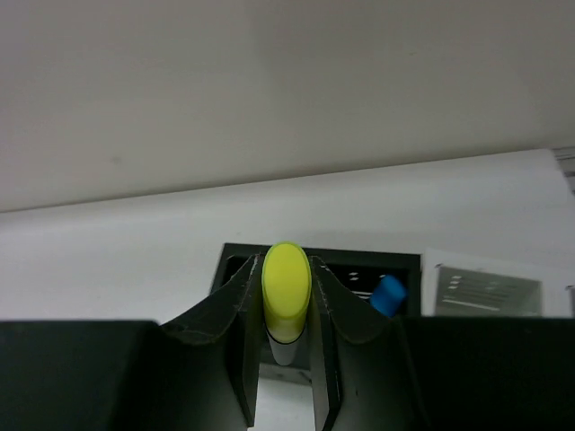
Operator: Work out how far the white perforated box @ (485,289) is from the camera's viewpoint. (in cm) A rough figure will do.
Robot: It's 31 cm away.
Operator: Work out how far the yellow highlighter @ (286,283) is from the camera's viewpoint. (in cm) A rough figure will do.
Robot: It's 11 cm away.
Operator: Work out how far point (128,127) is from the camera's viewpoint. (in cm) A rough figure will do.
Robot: It's 48 cm away.
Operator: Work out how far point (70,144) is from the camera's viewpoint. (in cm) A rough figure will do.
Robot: It's 51 cm away.
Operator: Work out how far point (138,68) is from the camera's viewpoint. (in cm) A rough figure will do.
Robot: It's 40 cm away.
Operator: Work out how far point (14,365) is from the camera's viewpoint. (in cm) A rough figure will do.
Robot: It's 3 cm away.
